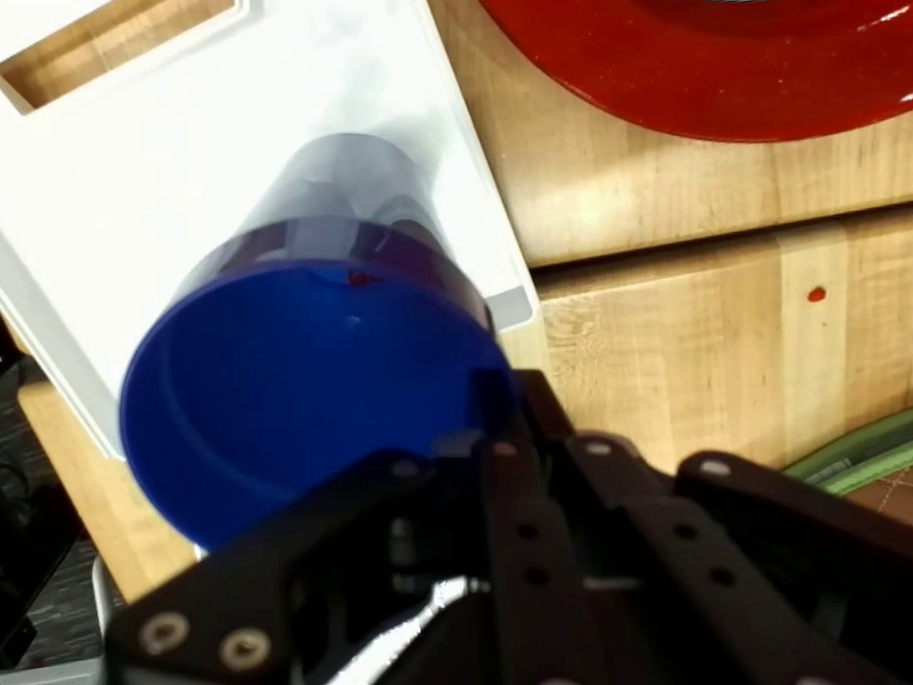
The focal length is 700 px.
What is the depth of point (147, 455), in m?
0.168
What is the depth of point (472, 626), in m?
0.086
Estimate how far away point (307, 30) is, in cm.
28.4
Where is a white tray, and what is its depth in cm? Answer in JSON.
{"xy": [83, 193], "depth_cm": 32.3}
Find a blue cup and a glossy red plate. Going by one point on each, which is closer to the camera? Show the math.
Blue cup: pixel (320, 353), depth ≈ 23.1 cm
Glossy red plate: pixel (716, 69), depth ≈ 26.2 cm
Comparison: 23.1 < 26.2
Closer: blue cup
